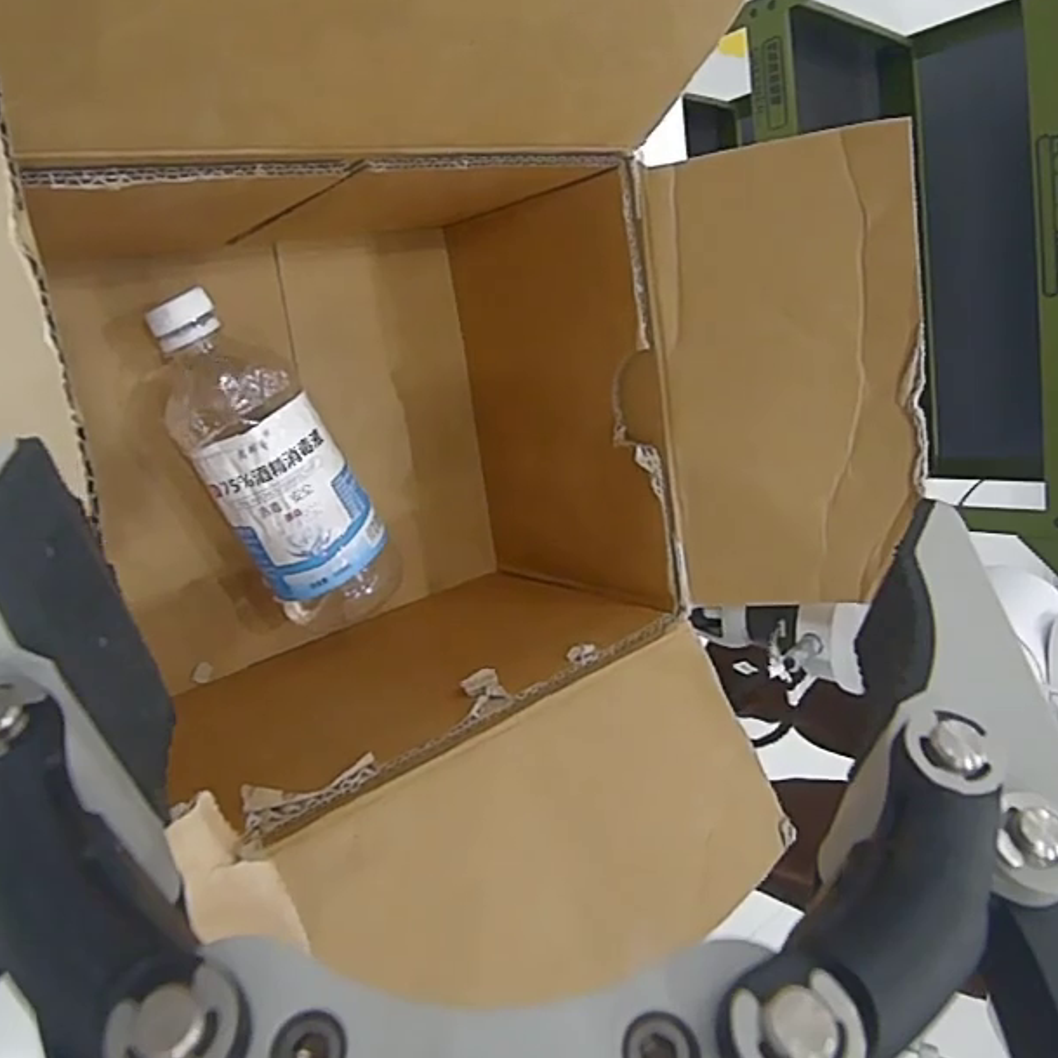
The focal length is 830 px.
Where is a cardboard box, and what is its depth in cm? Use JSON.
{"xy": [341, 56], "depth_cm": 25.9}
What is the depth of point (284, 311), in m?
0.455
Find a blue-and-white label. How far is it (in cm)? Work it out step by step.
Position in the image: (280, 482)
Edges: (250, 431), (342, 584)
Apparent size = sqrt((342 - 250)^2 + (584 - 431)^2) = 179 px
Actual size ≈ 7.8 cm
Depth = focal length * actual size / apparent size = 830 * 7.8 / 179 = 36.2 cm
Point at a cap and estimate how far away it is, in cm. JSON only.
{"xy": [195, 304], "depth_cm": 34.4}
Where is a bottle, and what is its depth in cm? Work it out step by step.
Position in the image: (240, 419)
Edges: (210, 492), (321, 421)
Apparent size = sqrt((321 - 210)^2 + (492 - 421)^2) = 132 px
Actual size ≈ 5.6 cm
Depth = focal length * actual size / apparent size = 830 * 5.6 / 132 = 35.2 cm
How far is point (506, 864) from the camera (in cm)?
32.7
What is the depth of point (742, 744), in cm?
41.4
